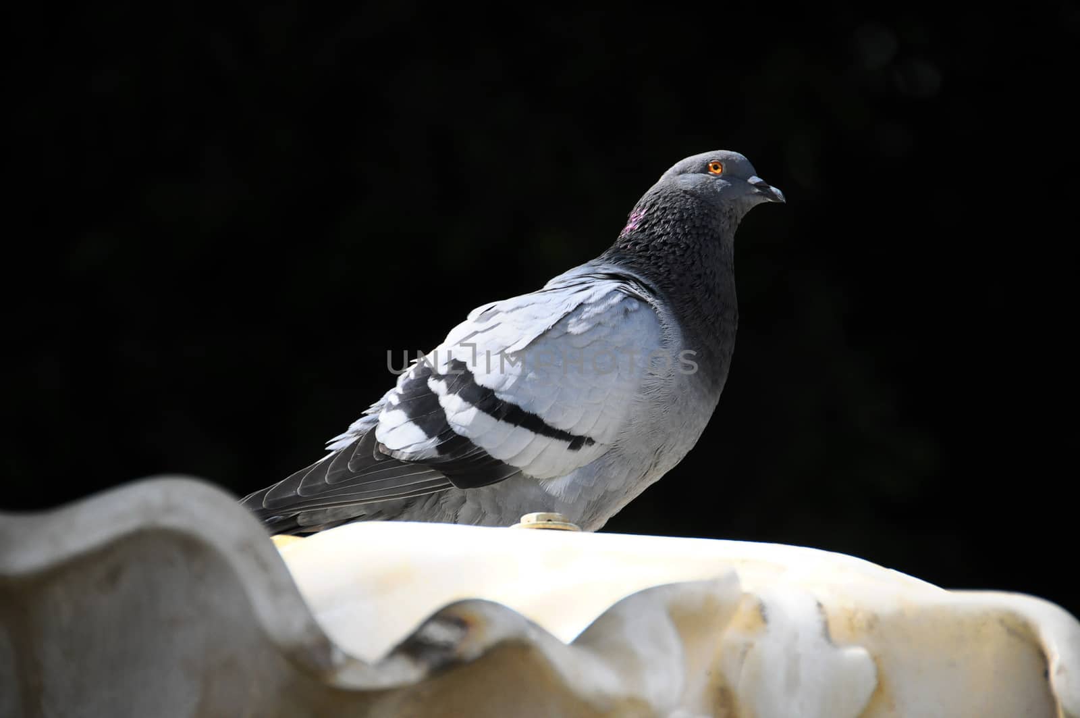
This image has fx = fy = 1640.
Please determine how far apart the pigeon at pixel <553, 379> and pixel <478, 365> are.
a) 6.5 cm b) 9.9 cm c) 14.9 cm d) 4.3 cm
Answer:
d
Report the depth value at the pigeon.
a) 41.6 cm b) 164.6 cm c) 82.8 cm
Answer:
c
How far off is pixel <352, 465> from whoever took this picture?
a) 47.6 cm b) 83.3 cm
Answer:
b
In three-dimensional space, how far apart are pixel <352, 465> and pixel <797, 614>?
a) 83.1 cm b) 31.4 cm c) 51.1 cm
Answer:
b
Looking at this photo, what's the depth of pixel <797, 614>?
a) 58.3 cm b) 271.5 cm c) 97.3 cm d) 162.5 cm
Answer:
a
